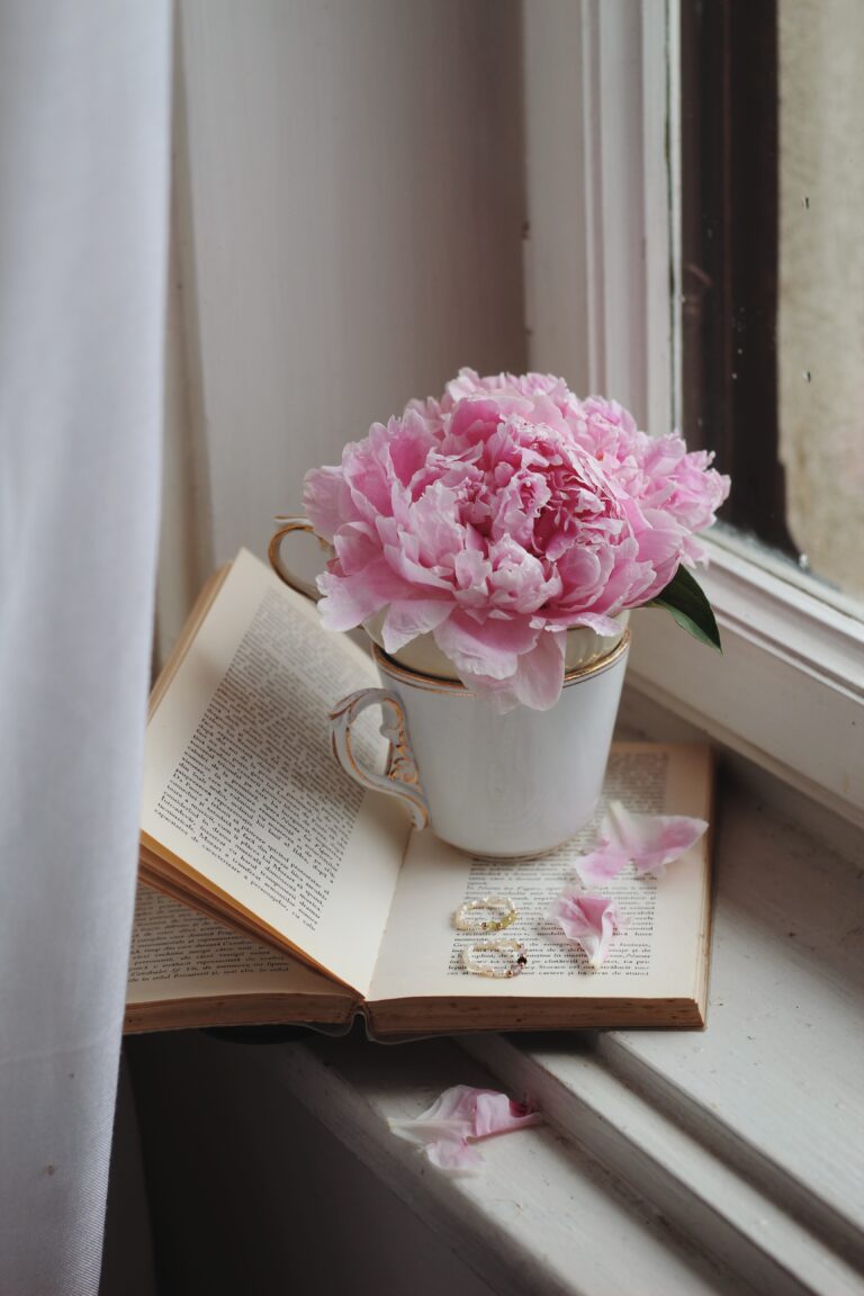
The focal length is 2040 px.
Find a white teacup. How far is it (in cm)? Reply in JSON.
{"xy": [479, 743], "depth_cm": 74.4}
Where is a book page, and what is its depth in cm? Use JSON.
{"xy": [273, 776], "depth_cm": 76.8}
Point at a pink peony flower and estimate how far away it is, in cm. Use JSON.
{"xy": [506, 525], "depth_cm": 68.2}
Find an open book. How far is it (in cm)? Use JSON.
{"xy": [359, 857], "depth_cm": 77.1}
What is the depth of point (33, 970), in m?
0.645
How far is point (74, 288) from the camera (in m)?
0.595
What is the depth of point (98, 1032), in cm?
64.9
